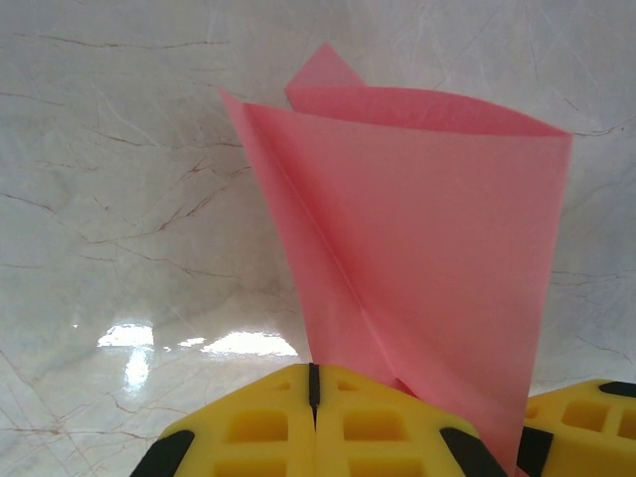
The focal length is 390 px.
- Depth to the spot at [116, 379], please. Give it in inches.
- 4.6 in.
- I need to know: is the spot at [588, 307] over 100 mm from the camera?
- Yes.
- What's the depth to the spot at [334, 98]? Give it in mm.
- 109 mm.
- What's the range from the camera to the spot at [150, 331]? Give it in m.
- 0.115 m.
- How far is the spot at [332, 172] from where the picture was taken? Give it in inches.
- 4.4 in.
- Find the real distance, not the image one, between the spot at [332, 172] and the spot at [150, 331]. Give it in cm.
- 7.1 cm.
